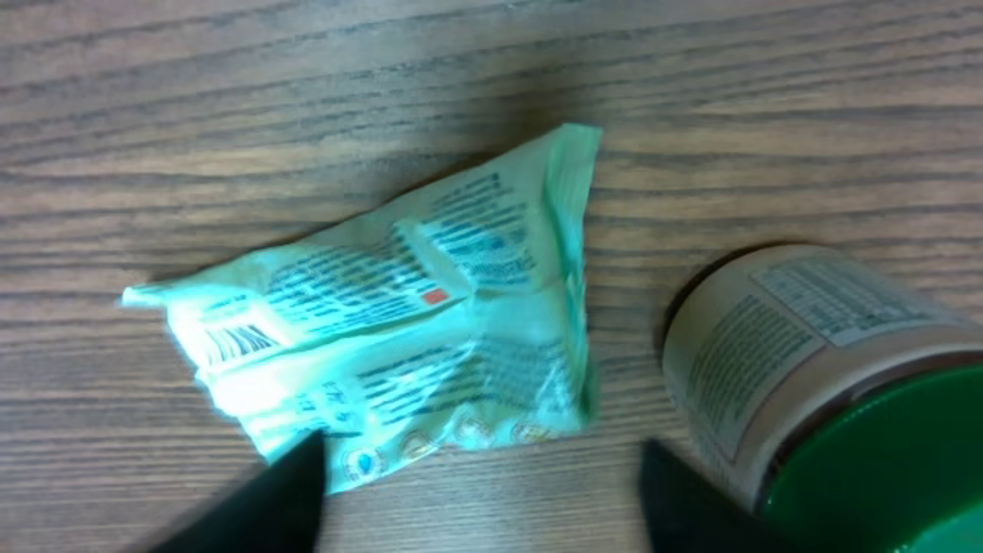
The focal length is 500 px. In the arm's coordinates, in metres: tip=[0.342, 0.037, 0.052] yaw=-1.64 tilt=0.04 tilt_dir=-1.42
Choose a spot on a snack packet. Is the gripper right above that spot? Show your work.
Snack packet: pixel (387, 332)
Where the gripper would land: (482, 366)
Error right in the picture ~ -0.023 m
Error up in the picture ~ 0.006 m
Picture right, in the arm's axes = (cos(yaw), sin(yaw)) = (cos(-1.64), sin(-1.64)) = (-0.069, -0.998)
Picture up, in the arm's axes = (-sin(yaw), cos(yaw)) = (0.998, -0.069)
Move = error right * picture right + error up * picture up = -0.023 * (-0.069, -0.998) + 0.006 * (0.998, -0.069) = (0.008, 0.023) m
Goal = tip + move = (0.342, 0.037) + (0.008, 0.023) = (0.350, 0.060) m
Distance to move = sqrt(0.008**2 + 0.023**2) = 0.024 m
Lined up (within 0.02 m)? 0.024 >= 0.02, so no
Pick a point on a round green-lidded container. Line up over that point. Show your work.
Round green-lidded container: pixel (876, 490)
Where the gripper would land: (482, 366)
Error right in the picture ~ 0.061 m
Error up in the picture ~ 0.007 m, ignoring height (the point only appears below the landing spot because of the viewpoint)
Picture right, in the arm's axes = (cos(yaw), sin(yaw)) = (cos(-1.64), sin(-1.64)) = (-0.069, -0.998)
Picture up, in the arm's axes = (-sin(yaw), cos(yaw)) = (0.998, -0.069)
Move = error right * picture right + error up * picture up = 0.061 * (-0.069, -0.998) + 0.007 * (0.998, -0.069) = (0.003, -0.061) m
Goal = tip + move = (0.342, 0.037) + (0.003, -0.061) = (0.345, -0.024) m
Distance to move = sqrt(0.003**2 + (-0.061)**2) = 0.061 m
Lined up already (within 0.02 m)? 0.061 >= 0.02, so no
